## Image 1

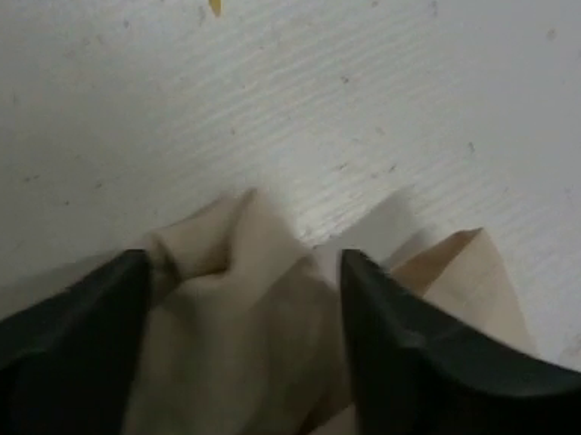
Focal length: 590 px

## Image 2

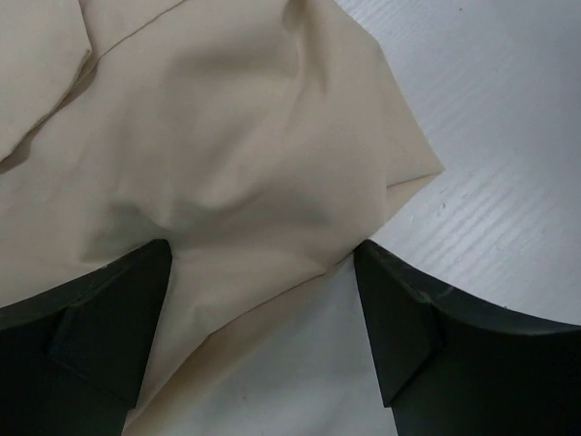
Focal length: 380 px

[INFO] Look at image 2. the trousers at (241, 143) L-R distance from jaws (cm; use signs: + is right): -0.8
